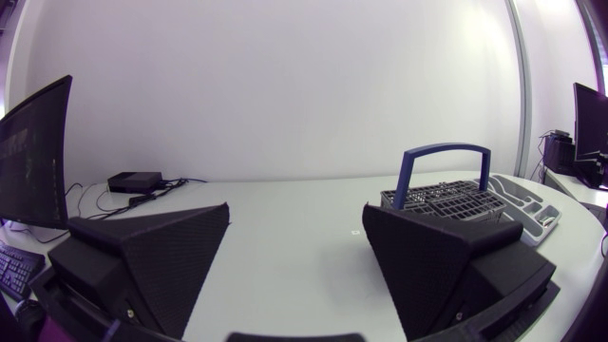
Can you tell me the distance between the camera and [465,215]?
0.244m

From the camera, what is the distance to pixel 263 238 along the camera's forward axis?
1.428 feet

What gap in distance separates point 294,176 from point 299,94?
30.5 centimetres

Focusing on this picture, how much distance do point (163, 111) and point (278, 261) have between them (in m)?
0.719

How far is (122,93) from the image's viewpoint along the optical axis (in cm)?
70.0

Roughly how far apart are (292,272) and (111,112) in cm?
101.0

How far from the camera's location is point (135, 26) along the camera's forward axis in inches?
24.67

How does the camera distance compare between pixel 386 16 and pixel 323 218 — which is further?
pixel 386 16

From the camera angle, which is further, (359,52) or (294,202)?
(359,52)

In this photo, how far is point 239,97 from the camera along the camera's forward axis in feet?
2.423

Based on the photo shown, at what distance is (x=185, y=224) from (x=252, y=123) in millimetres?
720

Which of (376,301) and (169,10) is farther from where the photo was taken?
(169,10)

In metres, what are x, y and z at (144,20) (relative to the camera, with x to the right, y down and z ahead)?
(-0.652, -0.584, 0.626)

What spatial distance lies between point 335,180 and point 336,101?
0.293 meters

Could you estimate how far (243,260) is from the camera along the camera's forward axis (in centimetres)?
36.1

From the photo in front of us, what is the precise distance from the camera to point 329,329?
21.0 centimetres

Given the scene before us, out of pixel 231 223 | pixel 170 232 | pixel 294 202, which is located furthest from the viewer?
pixel 294 202

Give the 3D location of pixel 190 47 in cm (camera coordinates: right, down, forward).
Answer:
(-40.1, -41.3, 68.0)

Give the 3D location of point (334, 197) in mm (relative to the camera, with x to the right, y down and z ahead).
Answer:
(121, 129, 640)

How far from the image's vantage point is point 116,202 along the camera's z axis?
1.834 ft

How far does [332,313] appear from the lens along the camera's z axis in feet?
0.774

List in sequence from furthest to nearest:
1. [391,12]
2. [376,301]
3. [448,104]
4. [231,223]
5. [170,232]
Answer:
1. [448,104]
2. [391,12]
3. [231,223]
4. [376,301]
5. [170,232]

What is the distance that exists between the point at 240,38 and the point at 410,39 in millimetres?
676
